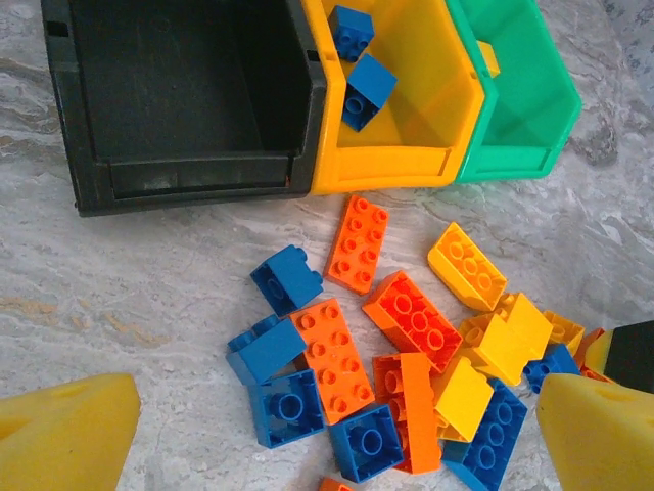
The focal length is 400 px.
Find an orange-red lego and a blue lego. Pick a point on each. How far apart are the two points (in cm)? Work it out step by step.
Orange-red lego: pixel (351, 268), depth: about 25.6 cm
Blue lego: pixel (371, 82), depth: about 28.7 cm
Difference across the image: about 13.3 cm
Depth difference = 28.7 - 25.6 = 3.1 cm
Straight-line distance = sqrt(difference across the image^2 + depth difference^2) = sqrt(13.3^2 + 3.1^2) = 13.7 cm
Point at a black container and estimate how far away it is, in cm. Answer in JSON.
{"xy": [191, 99], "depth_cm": 25.6}
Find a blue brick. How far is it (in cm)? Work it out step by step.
Position in the image: (366, 445)
Edges: (335, 453), (397, 433)
Apparent size = sqrt((397 - 335)^2 + (453 - 433)^2) = 65 px
Actual size: about 3.6 cm
Distance from the camera = focal length * actual size / apparent size = 400 * 3.6 / 65 = 22.2 cm
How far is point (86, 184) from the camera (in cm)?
17.7
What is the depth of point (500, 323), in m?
0.275
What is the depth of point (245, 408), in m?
0.215
